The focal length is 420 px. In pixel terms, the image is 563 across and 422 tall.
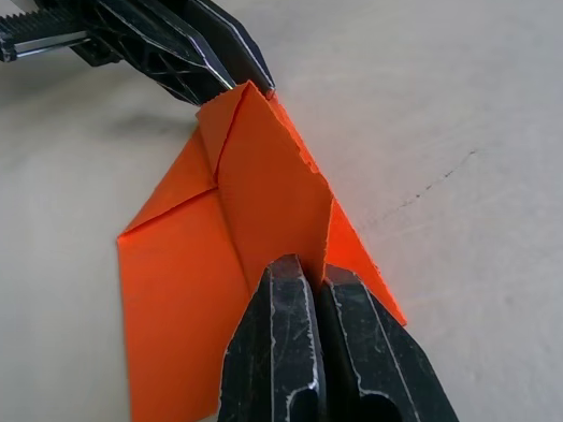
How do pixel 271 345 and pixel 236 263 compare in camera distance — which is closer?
pixel 271 345

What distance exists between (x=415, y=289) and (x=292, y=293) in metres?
0.052

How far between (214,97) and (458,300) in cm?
10.6

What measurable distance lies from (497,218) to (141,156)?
0.436 feet

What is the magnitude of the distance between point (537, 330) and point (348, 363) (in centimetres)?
6.7

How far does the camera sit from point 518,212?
0.125 metres

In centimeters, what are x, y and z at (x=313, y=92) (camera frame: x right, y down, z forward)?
(1.3, -4.9, 17.5)

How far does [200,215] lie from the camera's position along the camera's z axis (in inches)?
5.42

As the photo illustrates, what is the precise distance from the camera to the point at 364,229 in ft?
0.421

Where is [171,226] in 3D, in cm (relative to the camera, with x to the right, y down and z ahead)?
(-3.7, 0.5, 13.9)

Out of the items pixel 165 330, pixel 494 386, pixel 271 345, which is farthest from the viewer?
pixel 165 330

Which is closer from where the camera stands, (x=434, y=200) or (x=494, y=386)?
(x=494, y=386)

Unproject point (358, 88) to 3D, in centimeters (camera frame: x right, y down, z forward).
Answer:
(3.1, -5.0, 17.1)

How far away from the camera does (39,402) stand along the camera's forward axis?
0.118m

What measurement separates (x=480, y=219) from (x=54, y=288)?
0.143 meters

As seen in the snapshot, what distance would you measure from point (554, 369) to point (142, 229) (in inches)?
4.93

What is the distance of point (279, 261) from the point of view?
0.100 meters

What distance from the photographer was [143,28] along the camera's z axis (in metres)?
0.147

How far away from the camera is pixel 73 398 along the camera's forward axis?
0.386 feet

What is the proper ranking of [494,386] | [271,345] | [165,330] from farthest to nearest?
[165,330] → [494,386] → [271,345]

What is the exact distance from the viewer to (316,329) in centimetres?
6.7

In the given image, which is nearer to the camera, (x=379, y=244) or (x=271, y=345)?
(x=271, y=345)

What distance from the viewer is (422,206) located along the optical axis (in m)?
0.131
